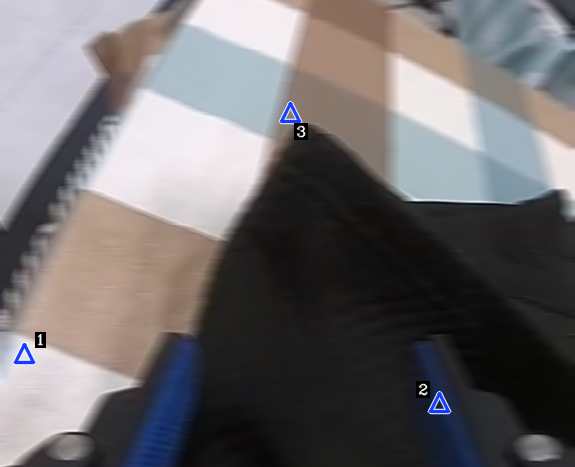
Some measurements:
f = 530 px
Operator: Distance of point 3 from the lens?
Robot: 12.4 in.
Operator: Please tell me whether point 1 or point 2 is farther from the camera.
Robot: Point 1.
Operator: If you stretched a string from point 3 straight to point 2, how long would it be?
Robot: 9.6 in.
